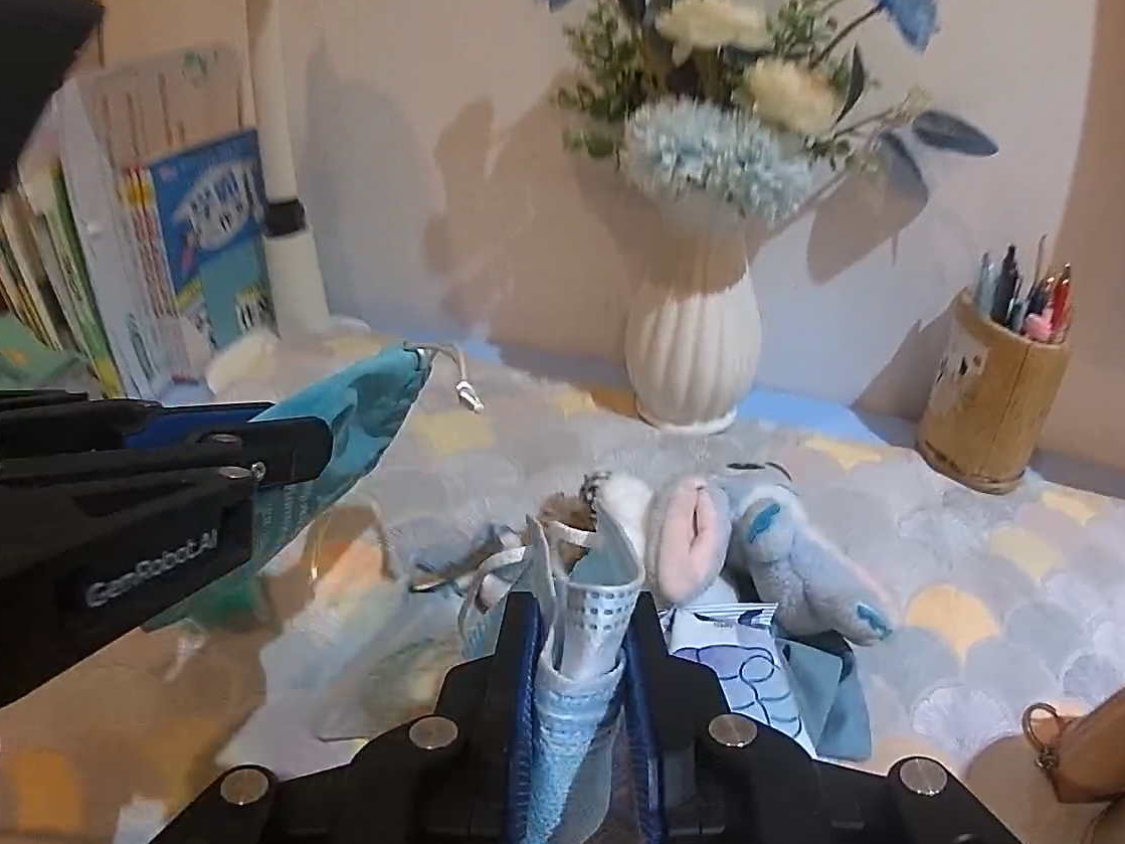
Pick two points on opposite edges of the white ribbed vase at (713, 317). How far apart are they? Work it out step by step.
True size: about 8.5 cm
Edges: (630, 307), (760, 323)
Apparent size = sqrt((760 - 630)^2 + (323 - 307)^2) = 131 px
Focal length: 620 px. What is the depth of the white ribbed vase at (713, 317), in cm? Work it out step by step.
Depth = focal length * true size / apparent size = 620 * 8.5 / 131 = 40.2 cm
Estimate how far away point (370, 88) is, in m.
0.435
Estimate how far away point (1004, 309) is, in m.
0.322
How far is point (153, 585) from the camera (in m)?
0.071
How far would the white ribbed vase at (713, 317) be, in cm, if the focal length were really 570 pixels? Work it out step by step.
Depth = focal length * true size / apparent size = 570 * 8.5 / 131 = 37.0 cm
